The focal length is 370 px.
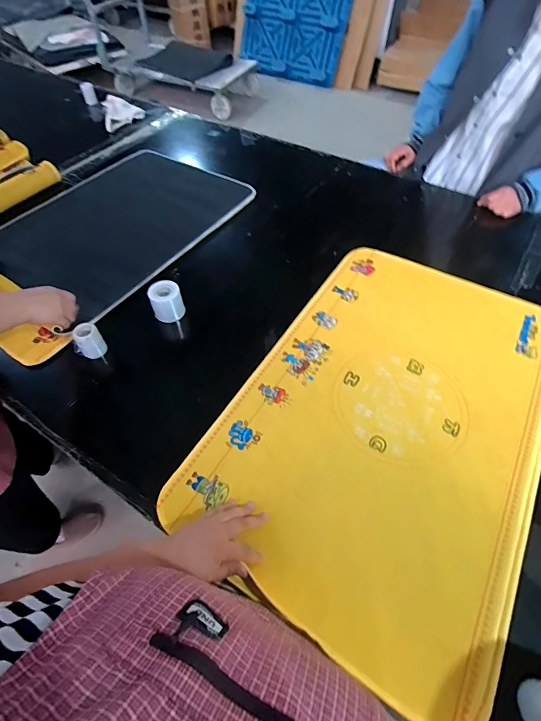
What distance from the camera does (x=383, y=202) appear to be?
121.3 centimetres

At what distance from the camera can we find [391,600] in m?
0.519

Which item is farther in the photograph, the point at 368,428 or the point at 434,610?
the point at 368,428

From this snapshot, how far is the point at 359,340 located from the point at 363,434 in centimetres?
21.9

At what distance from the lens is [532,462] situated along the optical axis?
2.063 ft

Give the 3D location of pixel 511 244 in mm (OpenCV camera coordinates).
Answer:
(781, -374, 1202)

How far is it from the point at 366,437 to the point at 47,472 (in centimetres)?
138.8

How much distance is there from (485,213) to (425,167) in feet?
0.812

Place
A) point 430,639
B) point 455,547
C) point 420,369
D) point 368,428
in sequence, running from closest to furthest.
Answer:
point 430,639 → point 455,547 → point 368,428 → point 420,369

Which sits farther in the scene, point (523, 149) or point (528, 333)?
point (523, 149)

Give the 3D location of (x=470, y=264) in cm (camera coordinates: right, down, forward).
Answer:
(69.6, -33.3, 129.0)

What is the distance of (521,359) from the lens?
75.7 cm

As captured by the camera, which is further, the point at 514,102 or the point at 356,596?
the point at 514,102

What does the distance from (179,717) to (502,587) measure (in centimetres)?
49.5

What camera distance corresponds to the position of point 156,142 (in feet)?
4.699

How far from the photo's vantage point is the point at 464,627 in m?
0.492

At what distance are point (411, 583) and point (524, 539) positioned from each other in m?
0.191

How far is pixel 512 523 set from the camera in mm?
571

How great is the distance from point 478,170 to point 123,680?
4.509 ft

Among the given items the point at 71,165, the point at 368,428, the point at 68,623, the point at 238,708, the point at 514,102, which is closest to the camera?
the point at 238,708

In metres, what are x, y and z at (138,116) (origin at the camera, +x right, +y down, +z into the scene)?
(-0.542, -1.005, 1.529)

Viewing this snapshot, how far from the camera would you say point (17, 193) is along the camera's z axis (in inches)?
43.87

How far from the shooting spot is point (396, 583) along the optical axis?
52.9 cm
